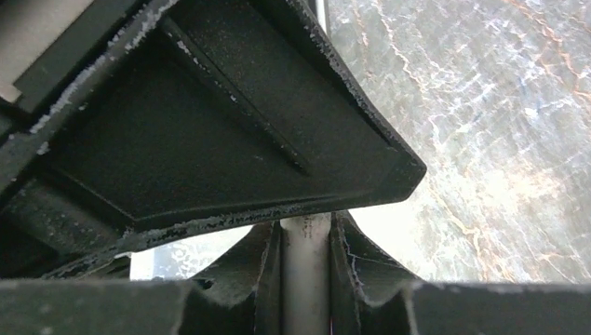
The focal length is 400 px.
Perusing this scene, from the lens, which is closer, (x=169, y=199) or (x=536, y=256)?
(x=169, y=199)

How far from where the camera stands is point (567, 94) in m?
0.217

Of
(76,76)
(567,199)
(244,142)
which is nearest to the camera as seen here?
(76,76)

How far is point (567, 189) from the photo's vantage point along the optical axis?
211 mm

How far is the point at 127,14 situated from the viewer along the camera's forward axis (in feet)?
0.210

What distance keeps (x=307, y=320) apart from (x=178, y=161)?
0.196ft

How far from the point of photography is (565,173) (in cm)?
21.3

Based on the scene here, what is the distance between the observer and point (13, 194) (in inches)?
2.54

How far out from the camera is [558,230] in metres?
0.211

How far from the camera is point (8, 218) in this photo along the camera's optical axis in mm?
66

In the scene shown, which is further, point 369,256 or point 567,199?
point 567,199

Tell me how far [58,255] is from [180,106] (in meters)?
0.034

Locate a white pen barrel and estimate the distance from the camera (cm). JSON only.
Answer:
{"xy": [305, 301], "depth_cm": 11.2}

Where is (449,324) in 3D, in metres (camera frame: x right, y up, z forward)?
(0.012, -0.012, 0.031)

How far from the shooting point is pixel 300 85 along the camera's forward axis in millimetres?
92

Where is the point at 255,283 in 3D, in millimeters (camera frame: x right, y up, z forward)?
(-7, -21, 74)

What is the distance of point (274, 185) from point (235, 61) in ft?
0.095

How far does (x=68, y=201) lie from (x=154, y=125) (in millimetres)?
20
